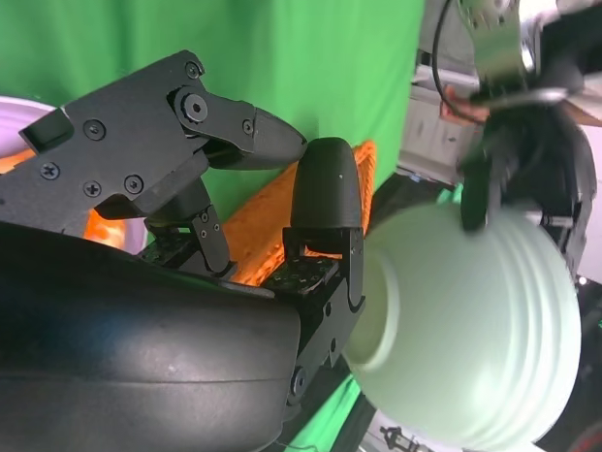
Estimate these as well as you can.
Would you say the surface at (258, 261) lies more than 7 in from where the camera is? Yes or no?
yes

Work out whether the surface at (552, 137) or the surface at (338, 271) is the more distant one.
the surface at (552, 137)

How far does the surface at (92, 31) lie from the point of view of this shot?
8.7 in

